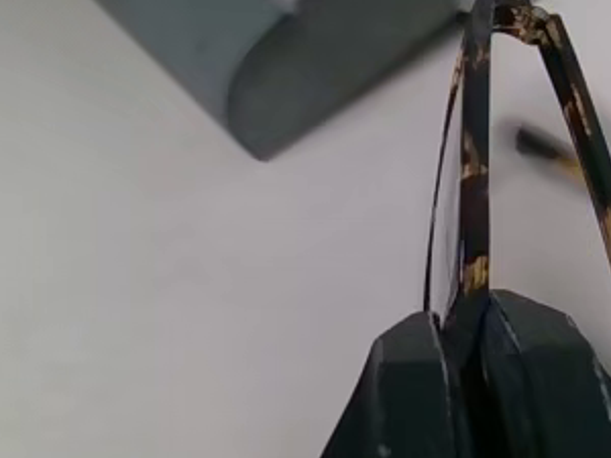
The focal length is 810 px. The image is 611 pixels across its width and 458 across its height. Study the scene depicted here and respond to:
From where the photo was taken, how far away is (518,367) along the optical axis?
7.0cm

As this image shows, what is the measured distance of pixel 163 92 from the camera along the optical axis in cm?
19.0

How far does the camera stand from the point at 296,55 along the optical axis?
16.2cm

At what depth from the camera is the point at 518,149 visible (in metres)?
0.164

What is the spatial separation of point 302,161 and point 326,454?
0.106m

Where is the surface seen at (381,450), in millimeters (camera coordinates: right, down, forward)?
(6, 18, 64)

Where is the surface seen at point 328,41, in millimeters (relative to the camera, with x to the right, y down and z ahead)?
(5, -38, 165)

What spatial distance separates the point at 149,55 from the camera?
18.5 cm

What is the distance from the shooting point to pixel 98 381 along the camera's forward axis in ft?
0.469

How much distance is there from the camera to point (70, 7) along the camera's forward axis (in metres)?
0.213

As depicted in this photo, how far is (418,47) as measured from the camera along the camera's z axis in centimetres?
18.8

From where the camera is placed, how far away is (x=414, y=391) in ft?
0.229

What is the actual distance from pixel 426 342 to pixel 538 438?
0.018 m

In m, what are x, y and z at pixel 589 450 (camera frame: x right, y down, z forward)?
(0.023, 0.018, 0.061)

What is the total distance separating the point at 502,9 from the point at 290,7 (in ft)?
0.137

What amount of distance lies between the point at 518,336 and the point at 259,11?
0.100 m
